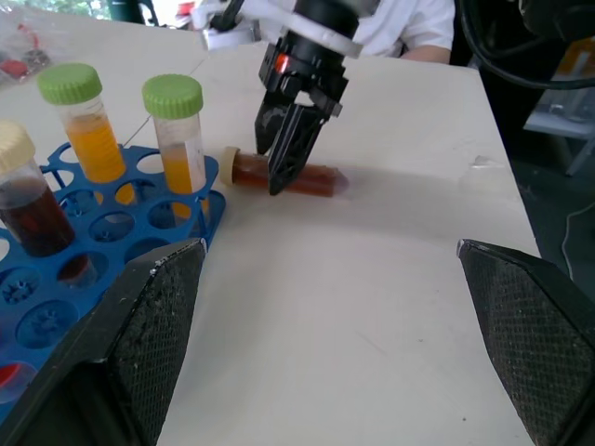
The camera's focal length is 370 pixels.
For my depth test, please say which of the spot at (165, 283) and the spot at (441, 372) is the farther object.
1. the spot at (165, 283)
2. the spot at (441, 372)
Answer:
2.
If I'm looking through this camera, how far away is the spot at (159, 184)?
1. 0.387 metres
2. 0.134 metres
3. 0.190 metres
4. 0.271 metres
Answer:
4.
which is nearer, the spot at (77, 177) or the spot at (298, 179)
1. the spot at (77, 177)
2. the spot at (298, 179)
Answer:
1.
